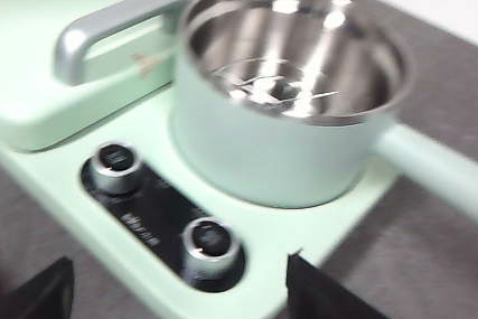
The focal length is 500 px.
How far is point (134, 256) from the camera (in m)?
0.307
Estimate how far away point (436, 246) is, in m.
0.415
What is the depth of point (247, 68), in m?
0.396
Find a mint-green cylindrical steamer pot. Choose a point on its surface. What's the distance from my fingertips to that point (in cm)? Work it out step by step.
Where the fingertips would meet: pixel (183, 272), depth ≈ 12.3 cm
Mint-green cylindrical steamer pot: pixel (293, 85), depth ≈ 39.5 cm
Ahead = object depth - fingertip depth = 39.5 - 12.3 = 27.2 cm
Right of the fingertips ≈ 8.9 cm
Down from the fingertips ≈ -8.1 cm
Total distance = √(ahead² + right² + down²) = √(27.2² + 8.9² + (-8.1)²) = 29.7 cm
